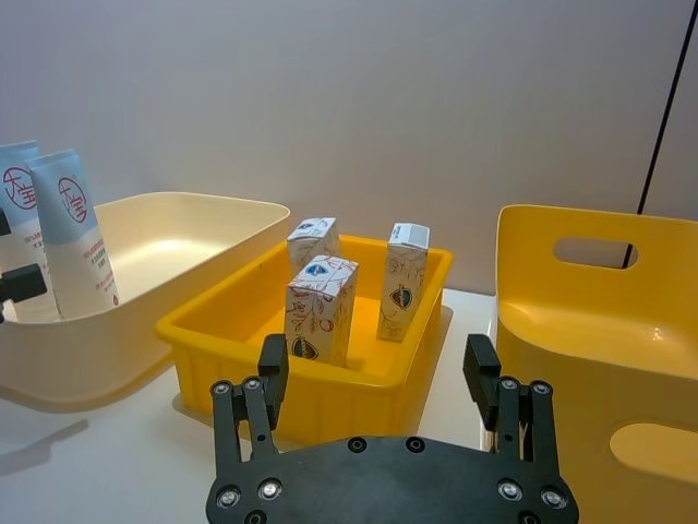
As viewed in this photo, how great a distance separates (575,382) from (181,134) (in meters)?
0.578

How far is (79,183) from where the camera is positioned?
362mm

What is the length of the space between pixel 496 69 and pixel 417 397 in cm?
33.1

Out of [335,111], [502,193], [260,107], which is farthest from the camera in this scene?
[260,107]

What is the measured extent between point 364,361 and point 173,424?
16.2 cm

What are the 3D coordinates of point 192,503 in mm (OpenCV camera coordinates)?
(-95, 145, 255)

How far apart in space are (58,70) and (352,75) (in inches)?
18.68

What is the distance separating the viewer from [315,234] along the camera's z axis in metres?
0.383

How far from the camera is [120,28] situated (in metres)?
0.571

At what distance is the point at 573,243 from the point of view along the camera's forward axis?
1.519ft

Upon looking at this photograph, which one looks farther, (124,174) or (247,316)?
(124,174)

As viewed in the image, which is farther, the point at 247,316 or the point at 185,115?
the point at 185,115

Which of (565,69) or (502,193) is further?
(502,193)

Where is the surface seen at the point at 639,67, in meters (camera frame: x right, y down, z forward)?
(0.266, -0.179, 0.390)

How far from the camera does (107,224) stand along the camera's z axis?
565 mm

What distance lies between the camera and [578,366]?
19.2cm

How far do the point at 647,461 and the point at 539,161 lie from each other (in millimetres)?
288

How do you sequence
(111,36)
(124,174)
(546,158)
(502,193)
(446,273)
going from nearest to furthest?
(446,273) < (546,158) < (502,193) < (111,36) < (124,174)

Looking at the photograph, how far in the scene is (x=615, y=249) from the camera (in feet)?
1.483

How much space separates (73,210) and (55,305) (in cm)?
11.6

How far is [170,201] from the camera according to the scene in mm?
629

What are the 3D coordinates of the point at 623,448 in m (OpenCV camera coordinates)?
(0.197, 0.134, 0.306)

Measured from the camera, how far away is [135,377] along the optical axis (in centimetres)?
34.4
